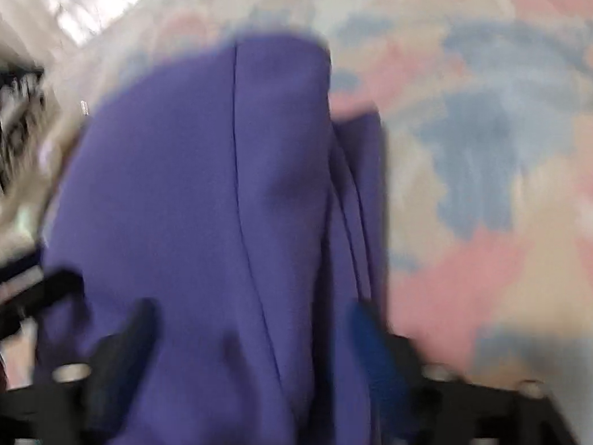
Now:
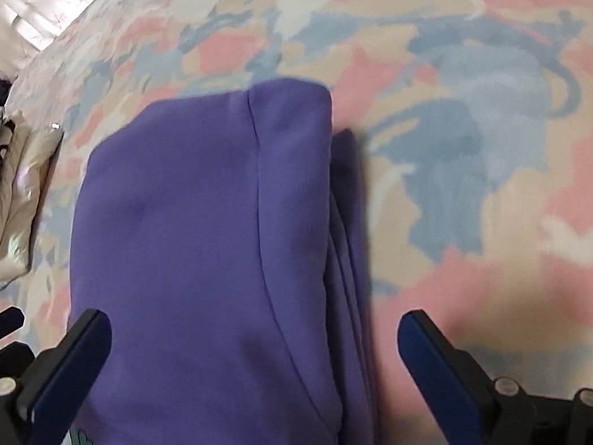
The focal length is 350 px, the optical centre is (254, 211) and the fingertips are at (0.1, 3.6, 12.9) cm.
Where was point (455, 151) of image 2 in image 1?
[484, 136]
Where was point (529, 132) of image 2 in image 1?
[557, 122]
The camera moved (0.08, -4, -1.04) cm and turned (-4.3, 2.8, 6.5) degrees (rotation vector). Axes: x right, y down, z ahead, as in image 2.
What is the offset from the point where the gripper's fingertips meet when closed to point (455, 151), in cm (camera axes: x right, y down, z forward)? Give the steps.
Match in image 1: (484, 136)
Lens distortion: too large to triangulate
Estimated depth: about 20.0 cm
Right of the camera: about 13.2 cm
Down from the camera: about -3.9 cm
From the fingertips = (right, down, depth) - fingertips = (13.2, -3.9, 20.0) - (0.1, 3.6, 12.9) = (13.1, -7.5, 7.1) cm
Between the fingers? no
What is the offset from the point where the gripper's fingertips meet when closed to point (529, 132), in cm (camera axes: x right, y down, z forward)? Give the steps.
Match in image 1: (557, 122)
Lens distortion: too large to triangulate
Estimated depth: about 17.0 cm
Right of the camera: about 17.8 cm
Down from the camera: about -5.1 cm
From the fingertips = (right, down, depth) - fingertips = (17.8, -5.1, 17.0) - (0.1, 3.6, 12.9) = (17.7, -8.7, 4.1) cm
Between the fingers? no
